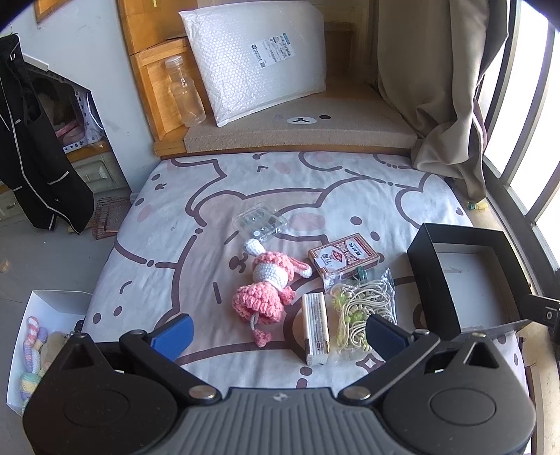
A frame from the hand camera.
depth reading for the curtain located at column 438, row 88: 45 cm.
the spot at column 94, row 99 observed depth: 42 cm.
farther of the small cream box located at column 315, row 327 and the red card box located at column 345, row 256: The red card box.
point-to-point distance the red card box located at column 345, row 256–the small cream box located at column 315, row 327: 13 cm.
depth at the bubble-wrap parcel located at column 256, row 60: 50 cm.
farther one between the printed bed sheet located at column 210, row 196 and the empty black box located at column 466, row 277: The printed bed sheet.
